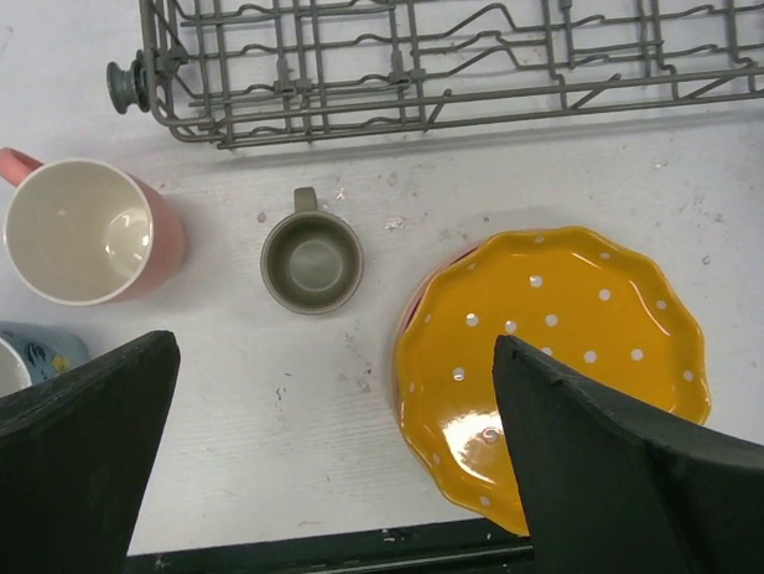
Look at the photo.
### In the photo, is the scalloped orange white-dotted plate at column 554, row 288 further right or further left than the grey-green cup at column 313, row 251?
Right

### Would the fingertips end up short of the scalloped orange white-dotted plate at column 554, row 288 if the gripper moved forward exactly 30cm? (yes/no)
No

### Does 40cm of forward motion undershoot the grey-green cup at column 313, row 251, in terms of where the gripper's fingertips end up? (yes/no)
No

